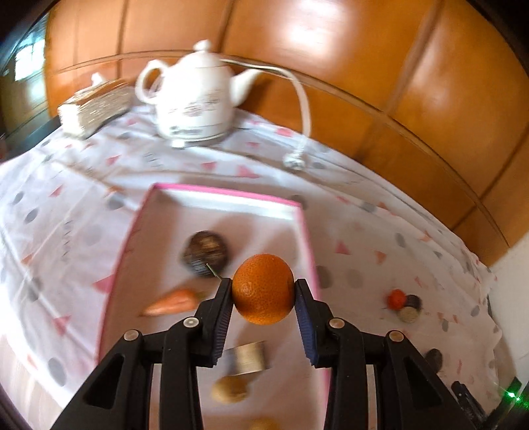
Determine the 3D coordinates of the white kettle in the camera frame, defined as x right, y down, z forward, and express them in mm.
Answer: (-102, -219, 260)
